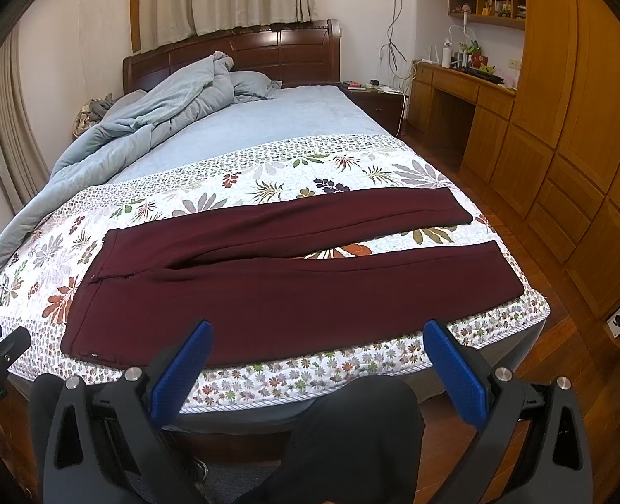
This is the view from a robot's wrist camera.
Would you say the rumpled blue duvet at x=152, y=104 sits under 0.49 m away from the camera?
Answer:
No
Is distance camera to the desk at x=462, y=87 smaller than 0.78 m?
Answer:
No
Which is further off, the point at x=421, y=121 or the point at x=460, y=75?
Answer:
The point at x=421, y=121
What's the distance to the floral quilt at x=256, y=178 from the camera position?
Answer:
0.65 m
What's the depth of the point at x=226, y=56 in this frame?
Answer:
1.33 m
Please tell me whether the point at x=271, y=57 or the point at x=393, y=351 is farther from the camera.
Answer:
The point at x=271, y=57
